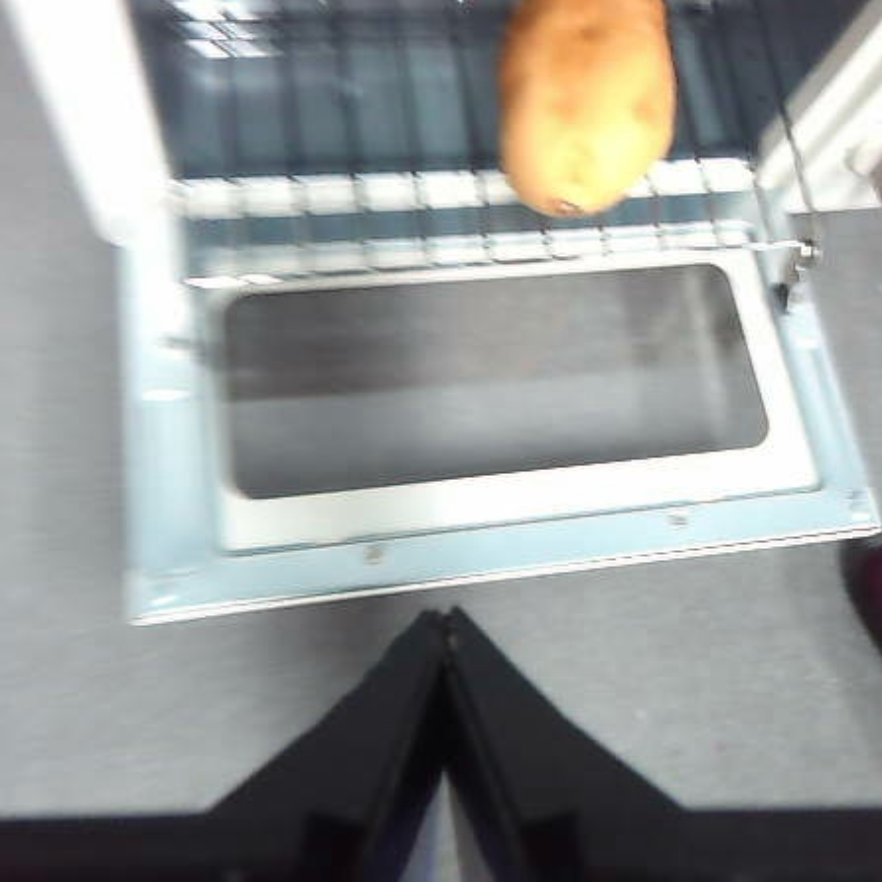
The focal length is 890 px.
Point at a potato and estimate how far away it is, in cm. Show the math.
Location: (587, 56)
Endpoints: (502, 98), (673, 98)
Size in pixels = 673 - 502 = 171 px
Physical size ≈ 6.1 cm
Depth = focal length × physical size / size in pixels = 890 × 6.1 / 171 = 31.7 cm
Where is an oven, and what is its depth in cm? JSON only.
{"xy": [401, 381], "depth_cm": 40.5}
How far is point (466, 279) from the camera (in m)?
0.425
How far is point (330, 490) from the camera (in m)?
0.386
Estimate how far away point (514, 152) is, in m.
0.330
